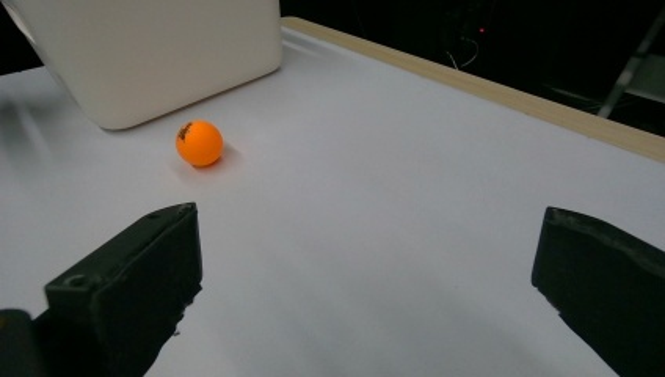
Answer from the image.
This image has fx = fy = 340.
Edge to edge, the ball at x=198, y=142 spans 3.9 centimetres.
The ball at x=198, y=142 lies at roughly 29.2 centimetres from the camera.
